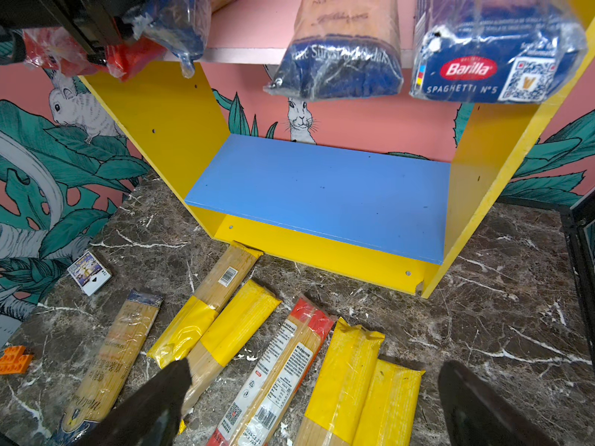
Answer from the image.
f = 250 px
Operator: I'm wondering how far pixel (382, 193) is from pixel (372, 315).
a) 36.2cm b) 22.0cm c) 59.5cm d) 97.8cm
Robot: b) 22.0cm
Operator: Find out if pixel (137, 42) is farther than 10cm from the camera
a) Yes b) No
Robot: a) Yes
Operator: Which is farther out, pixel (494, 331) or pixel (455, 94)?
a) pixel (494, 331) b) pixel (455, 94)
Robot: a) pixel (494, 331)
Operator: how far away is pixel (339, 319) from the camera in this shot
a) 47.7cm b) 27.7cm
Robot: a) 47.7cm
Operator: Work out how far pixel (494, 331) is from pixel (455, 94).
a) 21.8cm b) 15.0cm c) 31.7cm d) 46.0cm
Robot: d) 46.0cm
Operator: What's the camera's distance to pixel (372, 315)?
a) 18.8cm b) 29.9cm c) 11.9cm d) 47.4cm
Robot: d) 47.4cm
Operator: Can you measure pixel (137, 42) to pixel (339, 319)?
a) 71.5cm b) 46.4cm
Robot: b) 46.4cm
